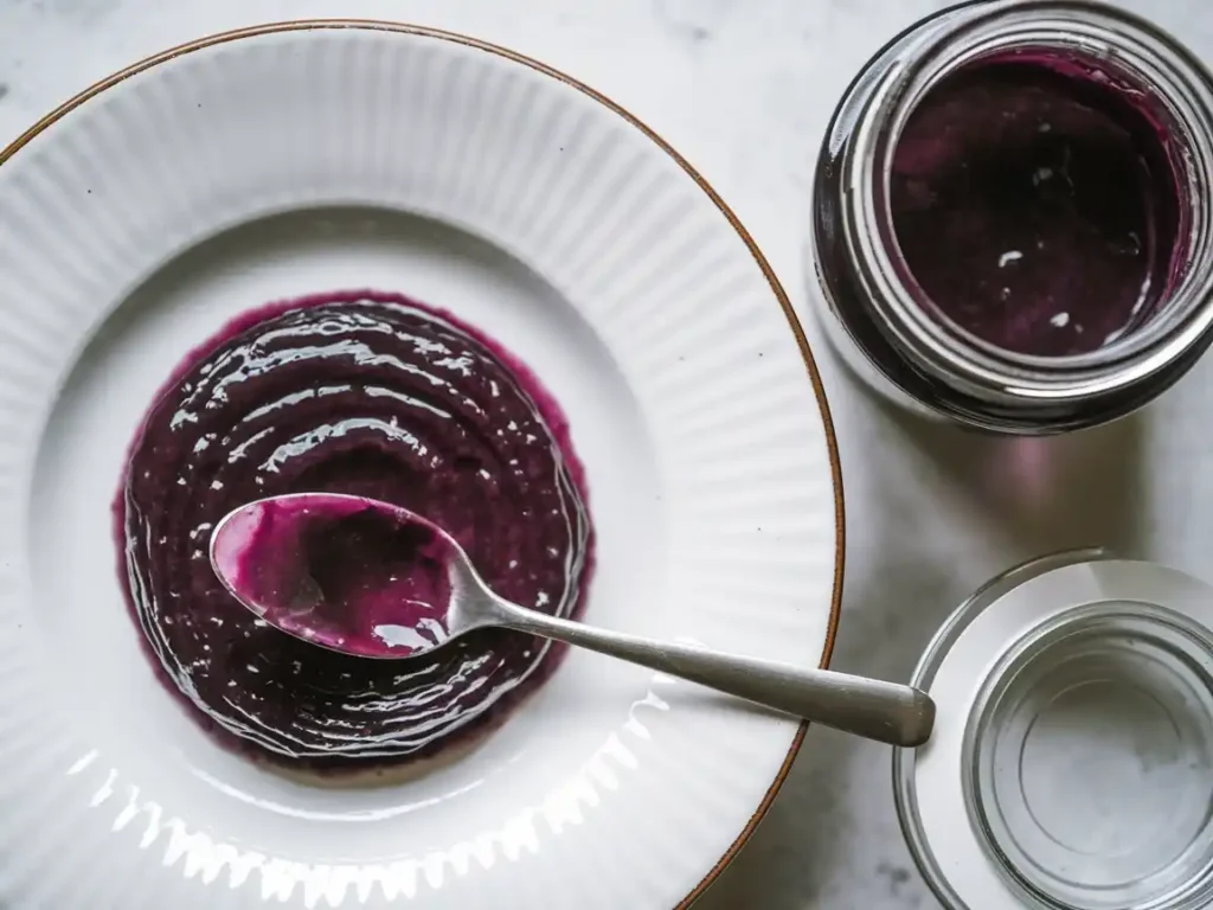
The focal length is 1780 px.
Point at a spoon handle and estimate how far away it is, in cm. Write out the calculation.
Location: (758, 679)
Endpoints: (500, 614), (932, 723)
Size in the image = √((932 - 500)² + (723 - 614)²) = 446 px
Real size ≈ 9.7 cm
Depth = focal length × real size / size in the image = 1780 × 9.7 / 446 = 38.7 cm
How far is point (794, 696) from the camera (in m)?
0.38
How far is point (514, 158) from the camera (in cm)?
39.4
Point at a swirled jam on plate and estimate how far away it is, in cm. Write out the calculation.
Location: (370, 444)
Endpoints: (236, 747), (450, 316)
Size in the image = √((450 - 236)² + (747 - 316)²) = 481 px
Real size ≈ 10.9 cm
Depth = focal length × real size / size in the image = 1780 × 10.9 / 481 = 40.3 cm
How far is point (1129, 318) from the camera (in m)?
0.37
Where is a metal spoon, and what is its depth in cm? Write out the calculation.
Location: (492, 610)
Endpoints: (210, 548), (932, 722)
Size in the image = √((932 - 210)² + (722 - 548)²) = 743 px
Real size ≈ 16.3 cm
Depth = focal length × real size / size in the image = 1780 × 16.3 / 743 = 39.0 cm
